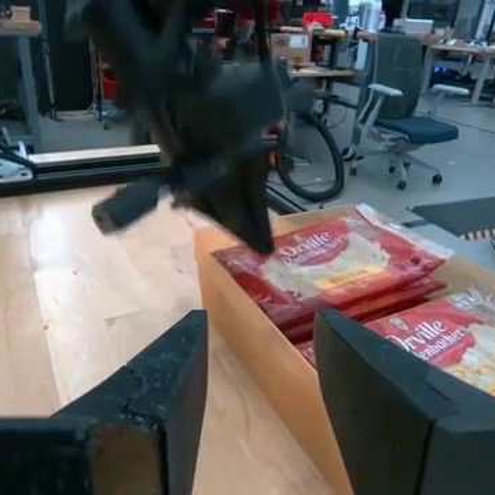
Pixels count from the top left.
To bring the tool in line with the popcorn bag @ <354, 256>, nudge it right.
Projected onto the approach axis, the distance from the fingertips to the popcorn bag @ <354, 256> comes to 0.241 m.
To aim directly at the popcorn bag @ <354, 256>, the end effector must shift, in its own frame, down.
